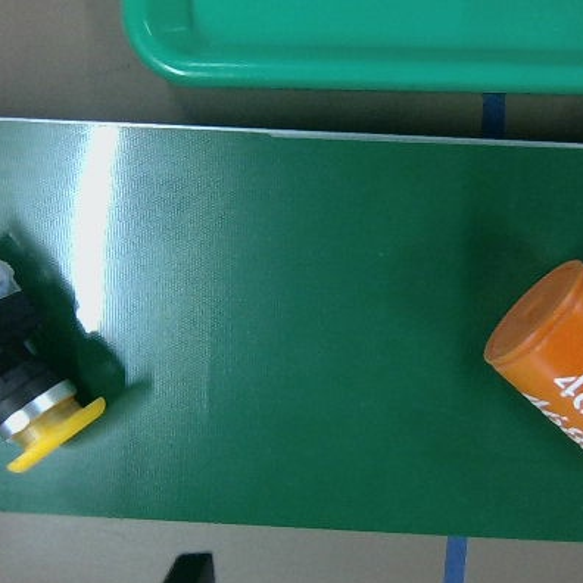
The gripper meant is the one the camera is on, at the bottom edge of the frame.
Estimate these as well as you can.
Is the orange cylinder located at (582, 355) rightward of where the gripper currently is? Yes
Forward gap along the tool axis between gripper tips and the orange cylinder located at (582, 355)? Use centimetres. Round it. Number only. 5
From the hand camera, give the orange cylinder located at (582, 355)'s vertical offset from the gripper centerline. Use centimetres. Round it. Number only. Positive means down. -4
